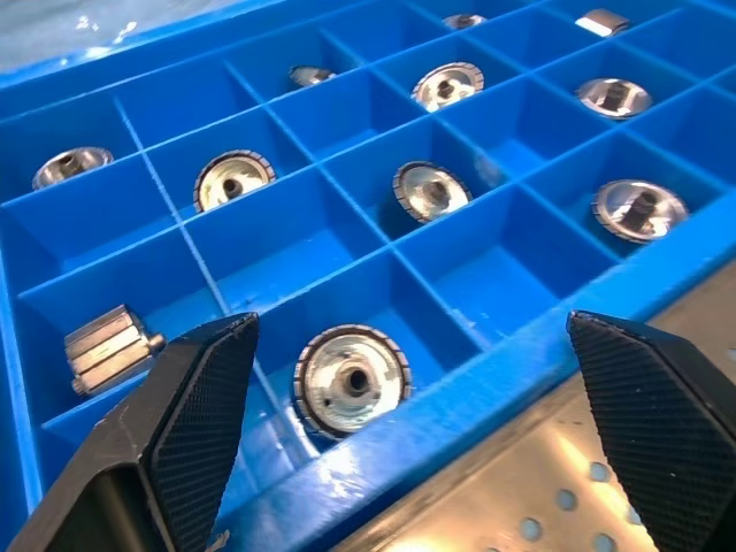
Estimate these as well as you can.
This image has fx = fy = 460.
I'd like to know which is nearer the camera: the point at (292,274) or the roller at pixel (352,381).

the roller at pixel (352,381)

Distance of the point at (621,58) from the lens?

~0.225 m

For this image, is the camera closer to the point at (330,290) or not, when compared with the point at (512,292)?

yes

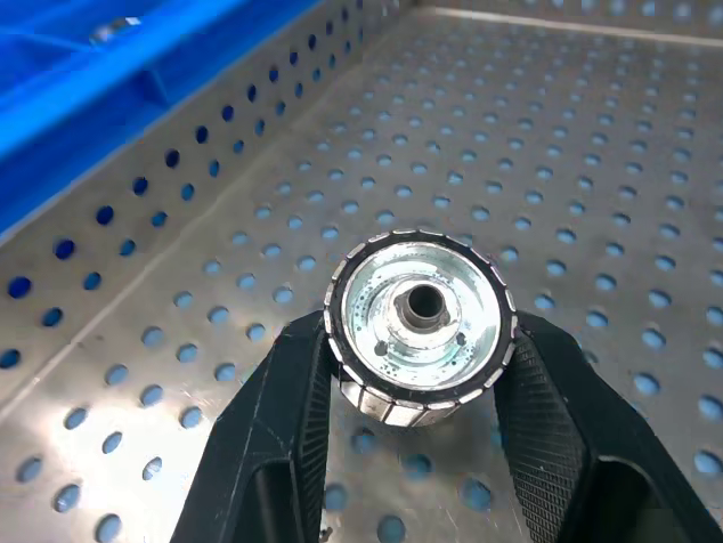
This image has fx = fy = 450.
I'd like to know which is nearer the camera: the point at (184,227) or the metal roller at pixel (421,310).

the metal roller at pixel (421,310)

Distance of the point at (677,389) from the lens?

~0.125 m

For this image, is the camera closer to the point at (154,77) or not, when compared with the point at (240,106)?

yes

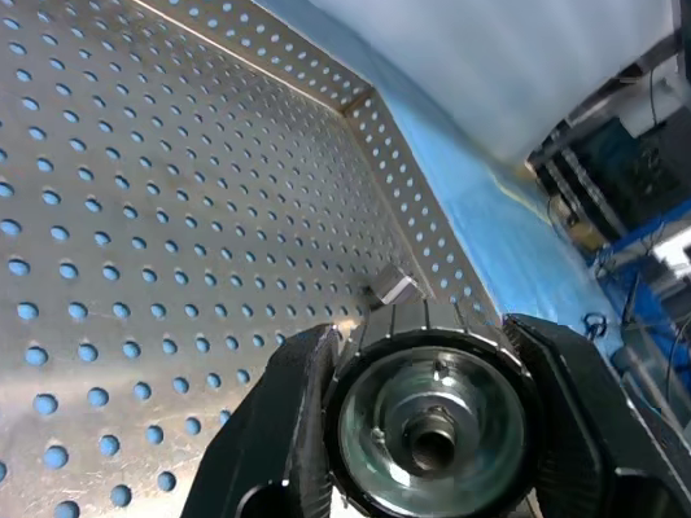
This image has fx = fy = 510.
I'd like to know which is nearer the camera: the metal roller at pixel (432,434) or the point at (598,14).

the metal roller at pixel (432,434)

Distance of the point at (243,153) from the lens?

~0.305 m

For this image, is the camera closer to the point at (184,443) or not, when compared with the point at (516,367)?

no

